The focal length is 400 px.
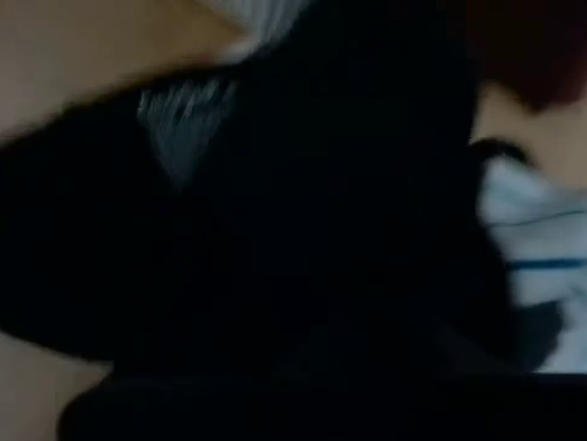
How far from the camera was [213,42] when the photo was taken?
0.520 ft

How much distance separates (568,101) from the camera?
0.189 meters

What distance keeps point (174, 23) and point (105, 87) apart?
0.037 m

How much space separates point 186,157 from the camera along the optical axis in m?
0.132

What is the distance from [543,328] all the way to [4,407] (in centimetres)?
17.3

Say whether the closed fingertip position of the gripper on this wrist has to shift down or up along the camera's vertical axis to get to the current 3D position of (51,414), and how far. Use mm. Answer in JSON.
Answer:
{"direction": "down", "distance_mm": 37}

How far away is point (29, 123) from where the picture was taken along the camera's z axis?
0.139 meters

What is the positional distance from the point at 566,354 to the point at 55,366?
172 millimetres

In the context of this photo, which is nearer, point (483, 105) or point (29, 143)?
point (29, 143)

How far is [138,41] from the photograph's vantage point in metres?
0.153

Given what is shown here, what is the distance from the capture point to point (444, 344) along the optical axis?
0.064 m

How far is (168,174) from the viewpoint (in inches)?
5.16

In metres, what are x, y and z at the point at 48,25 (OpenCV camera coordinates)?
(-0.085, -0.068, 0.147)

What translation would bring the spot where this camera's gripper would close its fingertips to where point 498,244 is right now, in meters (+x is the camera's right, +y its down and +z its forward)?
(0.052, -0.012, 0.027)

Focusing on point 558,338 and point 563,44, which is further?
point 563,44

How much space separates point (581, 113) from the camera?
7.74 inches

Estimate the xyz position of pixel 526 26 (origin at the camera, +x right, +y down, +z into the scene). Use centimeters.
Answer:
(10.3, -8.6, 16.5)

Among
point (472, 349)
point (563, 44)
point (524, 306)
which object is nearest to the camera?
point (472, 349)

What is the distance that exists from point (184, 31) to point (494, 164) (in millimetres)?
129

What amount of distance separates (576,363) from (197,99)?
0.539 ft

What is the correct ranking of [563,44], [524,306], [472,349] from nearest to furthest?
[472,349]
[524,306]
[563,44]

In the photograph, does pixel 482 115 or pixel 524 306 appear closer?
pixel 524 306

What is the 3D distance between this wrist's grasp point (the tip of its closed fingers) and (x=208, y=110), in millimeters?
79

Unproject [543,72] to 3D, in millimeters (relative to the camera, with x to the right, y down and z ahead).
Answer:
(117, -69, 174)

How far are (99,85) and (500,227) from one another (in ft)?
0.499

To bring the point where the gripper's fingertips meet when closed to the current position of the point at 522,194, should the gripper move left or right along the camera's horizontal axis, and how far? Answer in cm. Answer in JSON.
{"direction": "right", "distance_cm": 6.6}

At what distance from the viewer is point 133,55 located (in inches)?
5.95
